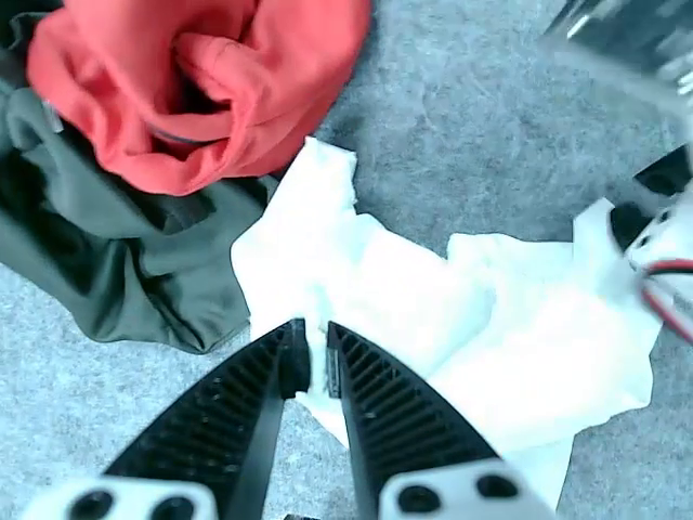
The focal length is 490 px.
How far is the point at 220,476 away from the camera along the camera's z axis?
0.263 ft

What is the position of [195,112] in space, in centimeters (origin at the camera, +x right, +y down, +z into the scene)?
(-5.3, -5.5, 19.2)

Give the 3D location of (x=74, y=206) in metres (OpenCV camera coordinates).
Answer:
(-0.107, -0.020, 0.205)

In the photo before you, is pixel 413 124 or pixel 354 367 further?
pixel 413 124

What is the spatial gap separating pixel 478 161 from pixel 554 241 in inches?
2.25

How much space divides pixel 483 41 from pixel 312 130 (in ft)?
0.31

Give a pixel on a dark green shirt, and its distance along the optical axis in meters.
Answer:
(109,261), 0.251 meters

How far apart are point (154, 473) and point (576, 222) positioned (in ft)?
0.76

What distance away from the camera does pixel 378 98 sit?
253 millimetres

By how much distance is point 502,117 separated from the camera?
25.0 centimetres

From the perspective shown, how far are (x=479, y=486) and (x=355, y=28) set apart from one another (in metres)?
0.20

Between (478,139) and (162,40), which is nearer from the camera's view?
(162,40)

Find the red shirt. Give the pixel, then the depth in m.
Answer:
[218, 98], 0.182 m

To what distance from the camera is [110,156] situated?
18.1 centimetres

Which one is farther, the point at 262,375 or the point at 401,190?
the point at 401,190

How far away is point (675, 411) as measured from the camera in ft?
0.89

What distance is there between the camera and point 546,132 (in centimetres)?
24.9

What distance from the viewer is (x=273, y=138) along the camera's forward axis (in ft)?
0.65

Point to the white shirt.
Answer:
(433, 314)

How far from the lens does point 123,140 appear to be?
17.9 centimetres
